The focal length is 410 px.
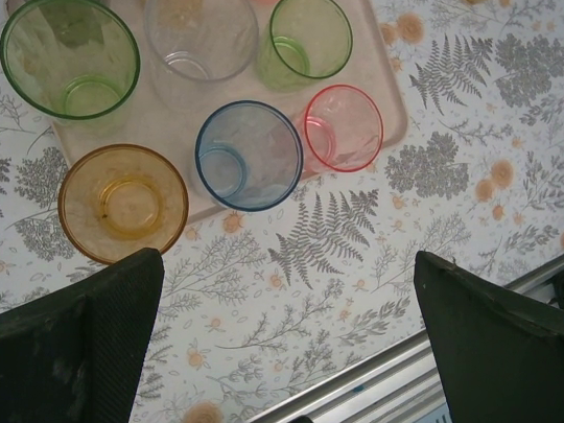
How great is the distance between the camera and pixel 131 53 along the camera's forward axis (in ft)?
0.944

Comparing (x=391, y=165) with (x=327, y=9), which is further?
(x=391, y=165)

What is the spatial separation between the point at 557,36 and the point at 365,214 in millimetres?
432

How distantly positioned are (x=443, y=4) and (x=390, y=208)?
0.288 metres

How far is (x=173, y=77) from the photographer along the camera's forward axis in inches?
11.72

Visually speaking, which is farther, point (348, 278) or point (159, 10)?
point (348, 278)

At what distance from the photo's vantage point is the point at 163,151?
0.418 m

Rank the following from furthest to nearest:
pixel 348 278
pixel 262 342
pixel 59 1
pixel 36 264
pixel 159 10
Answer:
pixel 348 278, pixel 262 342, pixel 36 264, pixel 159 10, pixel 59 1

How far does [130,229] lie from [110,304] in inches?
12.41

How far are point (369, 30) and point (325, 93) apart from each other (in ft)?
0.578

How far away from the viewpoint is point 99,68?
1.207 ft

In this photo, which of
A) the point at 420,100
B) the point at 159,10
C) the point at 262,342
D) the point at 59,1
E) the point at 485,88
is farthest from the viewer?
the point at 485,88

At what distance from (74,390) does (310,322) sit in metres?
0.400

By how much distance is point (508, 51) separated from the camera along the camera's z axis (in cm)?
57.8

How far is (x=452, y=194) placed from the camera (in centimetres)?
54.1

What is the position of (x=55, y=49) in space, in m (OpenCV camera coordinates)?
(-0.177, -0.127, 0.316)

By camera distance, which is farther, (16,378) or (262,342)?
(262,342)

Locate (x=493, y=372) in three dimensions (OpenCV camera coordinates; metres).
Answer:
(0.047, 0.036, 0.091)

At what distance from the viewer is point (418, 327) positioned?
52.1 centimetres

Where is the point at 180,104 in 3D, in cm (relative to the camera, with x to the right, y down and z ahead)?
(-9.6, -10.0, 38.4)

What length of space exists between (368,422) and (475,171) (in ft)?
1.162

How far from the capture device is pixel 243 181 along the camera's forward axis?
440 mm

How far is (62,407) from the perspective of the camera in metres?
0.085
